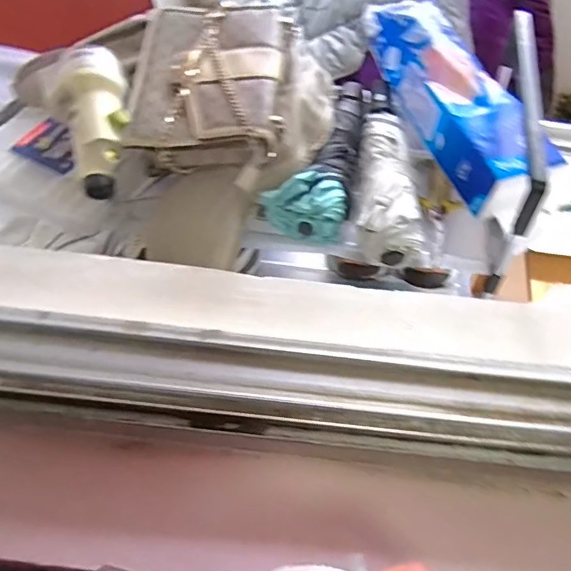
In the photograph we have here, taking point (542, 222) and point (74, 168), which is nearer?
point (74, 168)

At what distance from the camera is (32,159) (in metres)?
0.62

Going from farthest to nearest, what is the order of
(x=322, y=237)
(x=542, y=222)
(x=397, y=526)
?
1. (x=542, y=222)
2. (x=322, y=237)
3. (x=397, y=526)

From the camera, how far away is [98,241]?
0.74m

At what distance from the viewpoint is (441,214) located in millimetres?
557

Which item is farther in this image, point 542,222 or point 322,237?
point 542,222

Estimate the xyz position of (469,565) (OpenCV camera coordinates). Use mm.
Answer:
(142, 216, 354)

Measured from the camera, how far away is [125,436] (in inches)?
16.06

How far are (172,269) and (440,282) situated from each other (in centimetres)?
36.4

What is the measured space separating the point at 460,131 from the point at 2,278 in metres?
0.49

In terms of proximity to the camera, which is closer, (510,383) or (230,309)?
(510,383)

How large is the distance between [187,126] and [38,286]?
0.21 metres

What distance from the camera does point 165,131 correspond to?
548 millimetres

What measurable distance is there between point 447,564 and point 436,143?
44.8cm

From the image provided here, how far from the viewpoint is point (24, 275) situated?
0.52 meters

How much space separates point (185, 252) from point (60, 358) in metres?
0.18

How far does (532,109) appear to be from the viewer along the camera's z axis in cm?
46.5

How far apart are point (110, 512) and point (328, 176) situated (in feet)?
1.28

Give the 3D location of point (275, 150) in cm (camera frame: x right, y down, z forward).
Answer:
(-0.6, -14.1, 54.5)

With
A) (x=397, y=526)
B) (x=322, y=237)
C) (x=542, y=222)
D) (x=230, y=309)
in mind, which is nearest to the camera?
(x=397, y=526)

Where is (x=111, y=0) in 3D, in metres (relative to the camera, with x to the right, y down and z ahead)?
(-0.368, -0.621, 1.222)

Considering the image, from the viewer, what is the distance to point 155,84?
0.59 meters

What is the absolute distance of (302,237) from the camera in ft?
1.81
